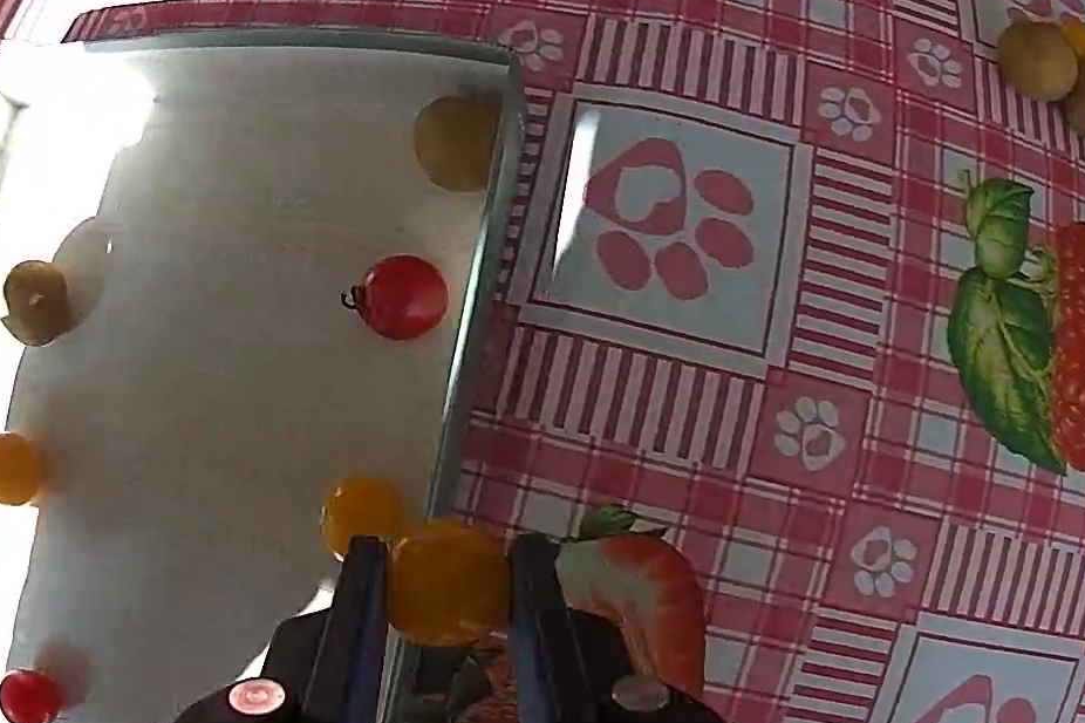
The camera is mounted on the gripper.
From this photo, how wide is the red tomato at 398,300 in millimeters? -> 22 mm.
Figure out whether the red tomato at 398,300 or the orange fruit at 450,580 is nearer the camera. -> The orange fruit.
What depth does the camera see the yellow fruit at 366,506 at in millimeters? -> 174 mm.
